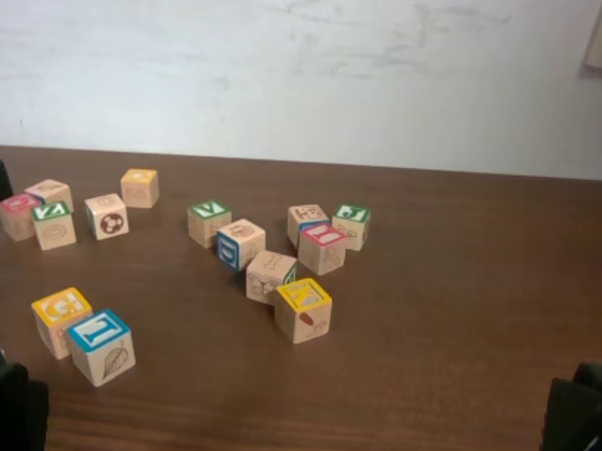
depth from camera for the surface at (512, 385)
Tell me briefly. Depth: 12.7 in.
Next: the surface at (407, 36) or the surface at (340, 341), which is closer to the camera? Tell me briefly. The surface at (340, 341) is the nearer one.
how far away is the surface at (285, 229) from the camera in this shot
Tell me briefly. The surface at (285, 229) sits about 18.7 in away.
Check whether the distance from the camera to the surface at (285, 232) exceeds 40 in. True or false? False.
